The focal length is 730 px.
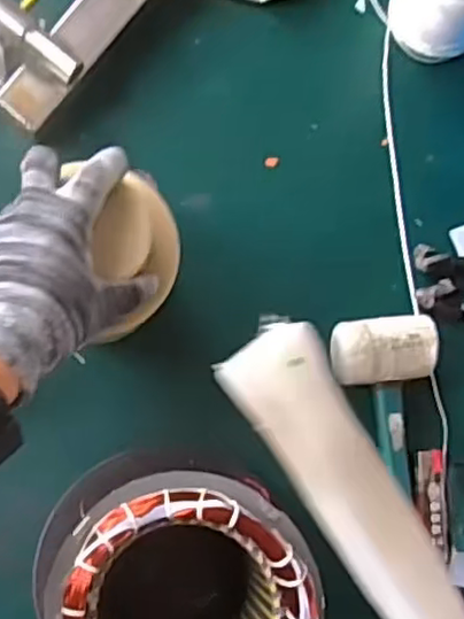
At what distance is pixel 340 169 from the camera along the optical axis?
0.61 meters

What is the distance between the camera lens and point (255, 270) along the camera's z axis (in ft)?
1.96

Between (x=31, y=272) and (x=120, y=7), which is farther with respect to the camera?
(x=120, y=7)

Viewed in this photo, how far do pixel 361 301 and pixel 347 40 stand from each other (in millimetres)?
210

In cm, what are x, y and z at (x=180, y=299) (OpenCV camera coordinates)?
(-4.1, -0.6, 58.4)

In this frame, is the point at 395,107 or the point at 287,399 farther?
the point at 395,107

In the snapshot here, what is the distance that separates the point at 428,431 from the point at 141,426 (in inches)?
8.80

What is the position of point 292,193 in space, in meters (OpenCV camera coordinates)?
(0.046, -0.088, 0.609)

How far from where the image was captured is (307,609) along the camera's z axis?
37.6cm

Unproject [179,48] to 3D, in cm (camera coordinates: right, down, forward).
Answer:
(-4.4, -20.1, 62.0)

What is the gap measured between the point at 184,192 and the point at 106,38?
12.6 cm

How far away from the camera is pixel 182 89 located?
2.007ft

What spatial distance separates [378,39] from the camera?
64.1 cm

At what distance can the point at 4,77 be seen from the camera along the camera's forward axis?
57.8 centimetres

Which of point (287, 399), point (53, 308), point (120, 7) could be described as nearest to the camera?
point (287, 399)

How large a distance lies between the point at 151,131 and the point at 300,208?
13.2cm

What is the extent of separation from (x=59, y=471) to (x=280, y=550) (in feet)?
0.76

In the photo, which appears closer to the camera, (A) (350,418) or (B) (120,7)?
(A) (350,418)

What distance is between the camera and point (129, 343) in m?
0.57

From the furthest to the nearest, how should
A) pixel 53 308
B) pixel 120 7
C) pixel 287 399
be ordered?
pixel 120 7
pixel 53 308
pixel 287 399

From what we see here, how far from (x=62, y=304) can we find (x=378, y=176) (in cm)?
31.5

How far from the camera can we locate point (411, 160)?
626 mm

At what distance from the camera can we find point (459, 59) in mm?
654
